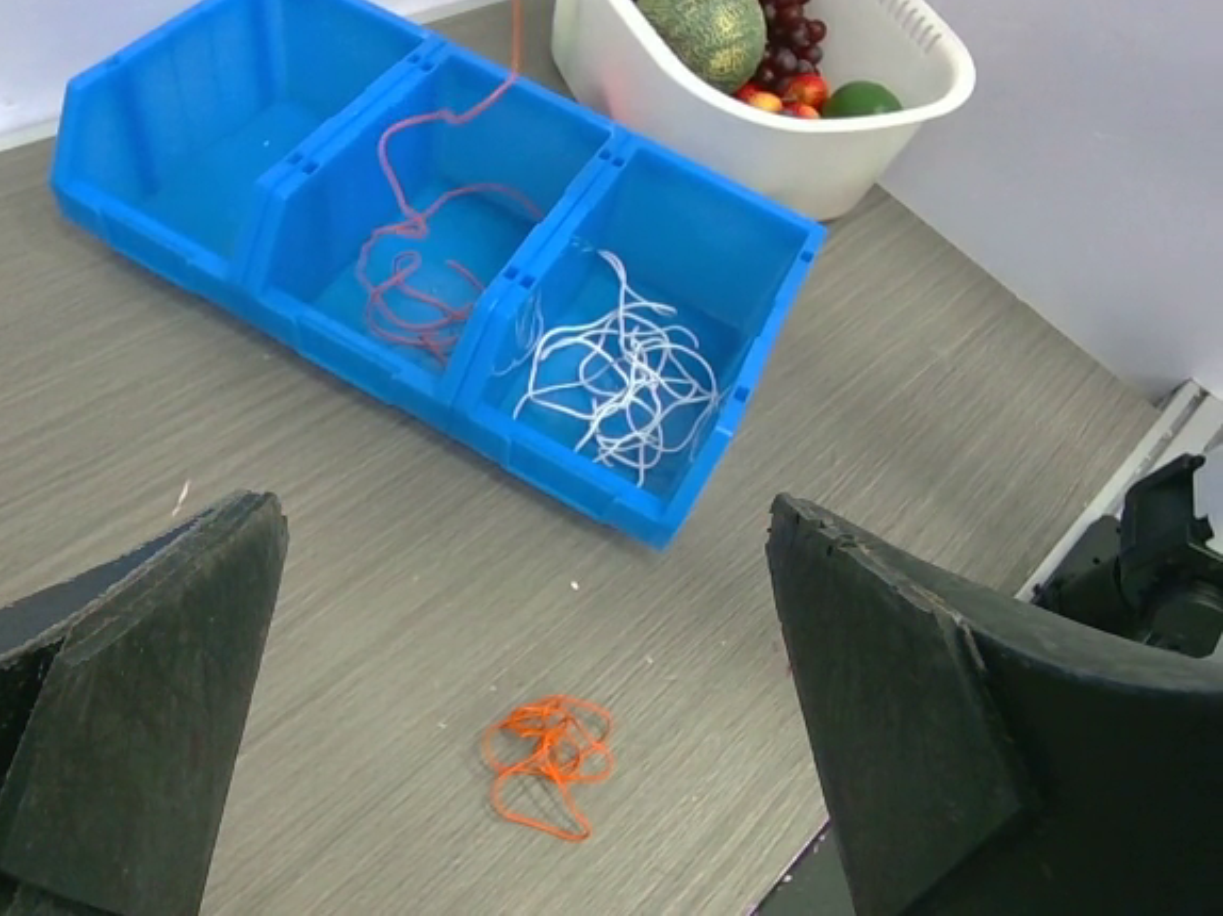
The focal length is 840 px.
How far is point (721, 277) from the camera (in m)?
0.62
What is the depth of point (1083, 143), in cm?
69.2
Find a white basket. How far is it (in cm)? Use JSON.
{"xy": [812, 165], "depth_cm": 62.0}
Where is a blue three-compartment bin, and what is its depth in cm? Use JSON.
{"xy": [216, 148], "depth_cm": 64.3}
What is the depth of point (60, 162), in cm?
52.6
